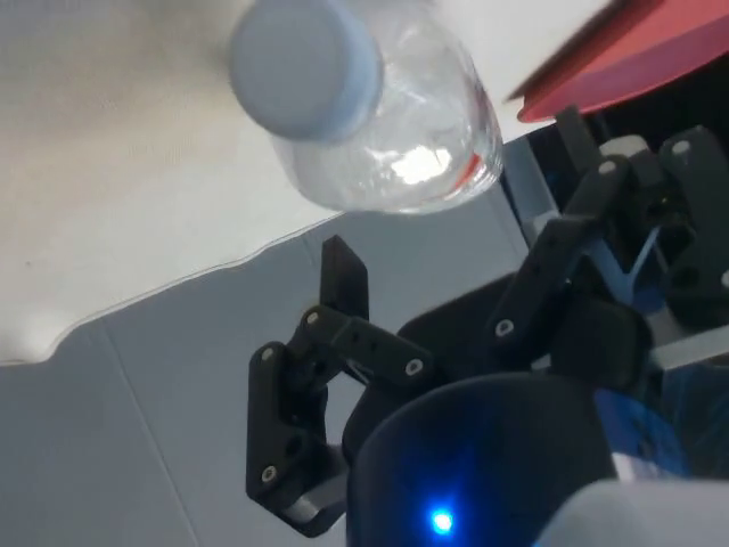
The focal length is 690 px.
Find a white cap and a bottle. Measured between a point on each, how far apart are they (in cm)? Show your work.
White cap: at (304, 57), depth ≈ 15.3 cm
Bottle: at (368, 96), depth ≈ 16.3 cm
Offset across the image ≈ 1.5 cm
Depth offset = 16.3 - 15.3 = 1.0 cm
Distance = sqrt(offset across the image^2 + depth offset^2) = sqrt(1.5^2 + 1.0^2) = 1.8 cm
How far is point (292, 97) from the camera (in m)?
0.156
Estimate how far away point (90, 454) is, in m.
1.247
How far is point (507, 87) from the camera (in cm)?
45.2
